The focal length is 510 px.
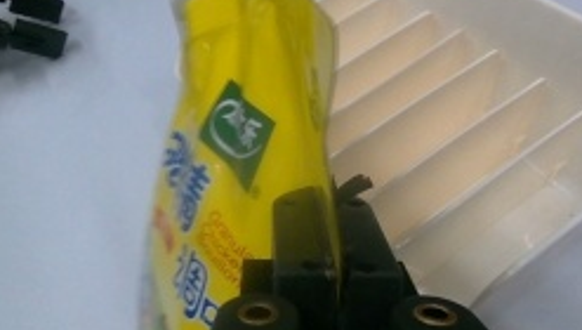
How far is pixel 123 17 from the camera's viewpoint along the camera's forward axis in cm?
44.7

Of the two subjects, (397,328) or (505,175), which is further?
(505,175)

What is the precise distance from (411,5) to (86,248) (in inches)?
9.50

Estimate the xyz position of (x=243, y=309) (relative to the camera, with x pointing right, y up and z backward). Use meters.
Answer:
(-0.007, -0.021, -0.074)

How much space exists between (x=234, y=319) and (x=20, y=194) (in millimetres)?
318

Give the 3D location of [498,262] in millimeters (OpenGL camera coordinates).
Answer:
(106, -51, -265)

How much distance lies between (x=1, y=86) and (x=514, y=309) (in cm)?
40.3

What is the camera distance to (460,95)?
0.275 m

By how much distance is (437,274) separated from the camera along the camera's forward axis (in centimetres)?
26.5

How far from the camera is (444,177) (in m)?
0.257

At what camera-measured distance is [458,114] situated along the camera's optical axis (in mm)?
281

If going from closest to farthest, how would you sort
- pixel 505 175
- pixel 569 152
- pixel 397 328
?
pixel 397 328 < pixel 505 175 < pixel 569 152

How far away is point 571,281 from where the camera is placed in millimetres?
260

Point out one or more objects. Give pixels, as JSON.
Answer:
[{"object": "pouch", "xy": [239, 163]}]

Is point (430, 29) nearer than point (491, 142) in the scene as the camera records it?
No

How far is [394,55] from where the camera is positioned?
29.7cm

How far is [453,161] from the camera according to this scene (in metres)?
0.254

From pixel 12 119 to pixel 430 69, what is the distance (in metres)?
0.304
